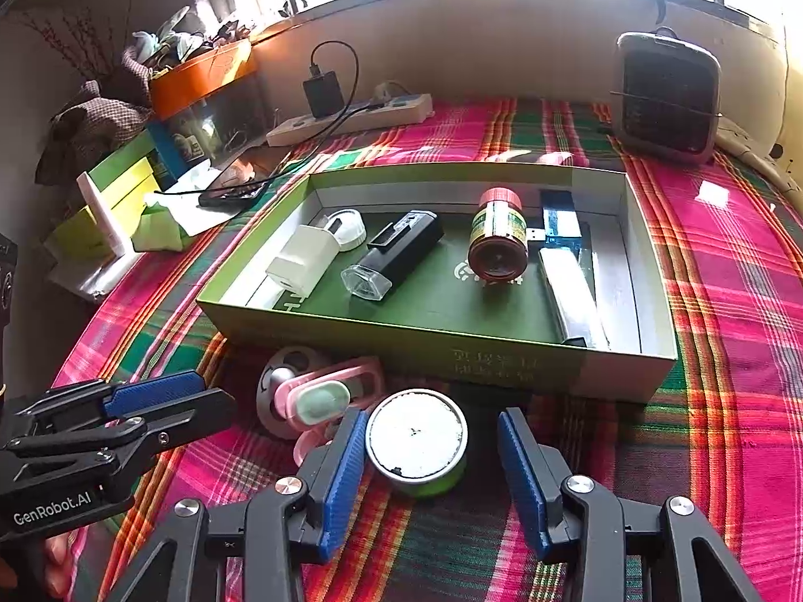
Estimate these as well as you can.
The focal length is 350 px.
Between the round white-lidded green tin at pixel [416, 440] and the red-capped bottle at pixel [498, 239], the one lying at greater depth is the red-capped bottle.
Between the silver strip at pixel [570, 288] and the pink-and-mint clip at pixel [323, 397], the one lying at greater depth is the silver strip.
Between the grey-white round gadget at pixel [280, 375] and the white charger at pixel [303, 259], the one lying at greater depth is the white charger.
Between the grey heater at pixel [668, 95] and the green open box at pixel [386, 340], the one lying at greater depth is the grey heater.
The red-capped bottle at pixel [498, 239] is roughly 3 cm across.
